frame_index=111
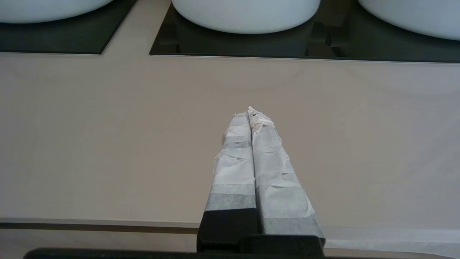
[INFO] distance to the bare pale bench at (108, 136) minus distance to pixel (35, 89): -5.2 centimetres
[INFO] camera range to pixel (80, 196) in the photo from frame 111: 23.0 centimetres
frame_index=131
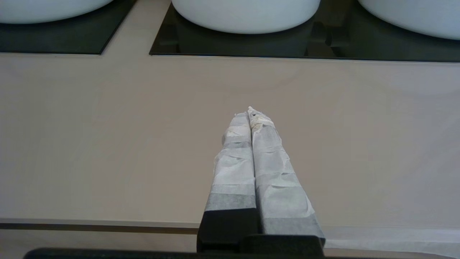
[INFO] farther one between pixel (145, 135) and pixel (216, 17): Pixel (216, 17)
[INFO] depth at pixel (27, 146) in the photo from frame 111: 26.8 centimetres
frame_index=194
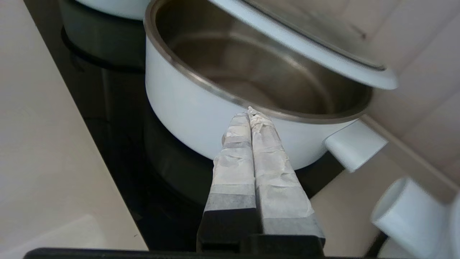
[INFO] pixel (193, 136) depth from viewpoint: 26.9 centimetres
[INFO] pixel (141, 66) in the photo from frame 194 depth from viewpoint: 37.6 centimetres
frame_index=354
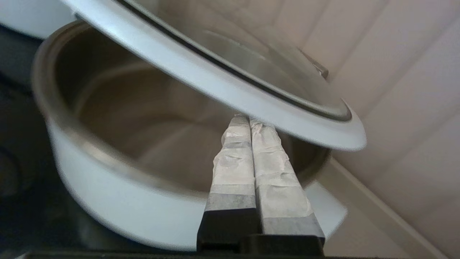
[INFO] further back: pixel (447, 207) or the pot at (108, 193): Pixel (447, 207)
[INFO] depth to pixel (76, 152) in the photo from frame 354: 15.7 centimetres
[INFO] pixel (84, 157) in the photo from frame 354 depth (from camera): 15.6 centimetres
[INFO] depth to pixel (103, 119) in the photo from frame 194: 28.6 centimetres
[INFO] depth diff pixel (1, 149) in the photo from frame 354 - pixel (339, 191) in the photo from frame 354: -15.9 centimetres
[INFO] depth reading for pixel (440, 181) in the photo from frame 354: 31.2 centimetres
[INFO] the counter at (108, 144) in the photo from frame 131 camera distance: 26.8 centimetres
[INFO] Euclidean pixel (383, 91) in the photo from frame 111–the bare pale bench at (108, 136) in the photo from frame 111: 36.7 centimetres
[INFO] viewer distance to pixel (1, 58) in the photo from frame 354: 33.0 centimetres
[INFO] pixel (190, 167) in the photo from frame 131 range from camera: 24.9 centimetres
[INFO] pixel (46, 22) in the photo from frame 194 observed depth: 39.0 centimetres
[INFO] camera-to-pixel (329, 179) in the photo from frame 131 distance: 23.9 centimetres
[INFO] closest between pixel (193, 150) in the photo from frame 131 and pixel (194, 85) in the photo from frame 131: Pixel (193, 150) in the photo from frame 131
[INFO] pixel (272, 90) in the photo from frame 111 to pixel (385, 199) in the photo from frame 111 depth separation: 9.5 centimetres
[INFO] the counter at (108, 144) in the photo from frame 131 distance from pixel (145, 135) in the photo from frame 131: 4.3 centimetres
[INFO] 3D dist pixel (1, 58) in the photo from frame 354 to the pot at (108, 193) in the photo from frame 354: 32.3 centimetres
